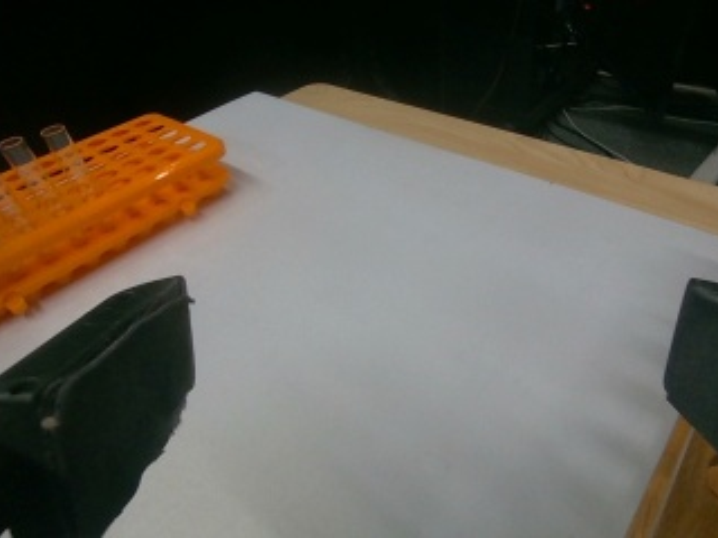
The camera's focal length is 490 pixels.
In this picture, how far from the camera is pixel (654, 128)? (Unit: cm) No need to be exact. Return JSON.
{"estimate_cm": 164}

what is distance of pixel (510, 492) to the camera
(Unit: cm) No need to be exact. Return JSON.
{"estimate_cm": 21}

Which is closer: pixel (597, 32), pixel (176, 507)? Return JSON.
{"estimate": "pixel (176, 507)"}

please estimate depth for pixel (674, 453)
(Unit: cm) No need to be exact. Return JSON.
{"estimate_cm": 20}

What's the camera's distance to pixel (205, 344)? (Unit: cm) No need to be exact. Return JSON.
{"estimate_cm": 30}

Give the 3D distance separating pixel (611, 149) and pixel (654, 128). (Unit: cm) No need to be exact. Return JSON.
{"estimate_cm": 21}

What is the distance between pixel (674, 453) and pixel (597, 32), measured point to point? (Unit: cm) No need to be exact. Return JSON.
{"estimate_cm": 199}

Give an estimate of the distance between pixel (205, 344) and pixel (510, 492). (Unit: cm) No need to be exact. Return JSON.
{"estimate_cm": 19}

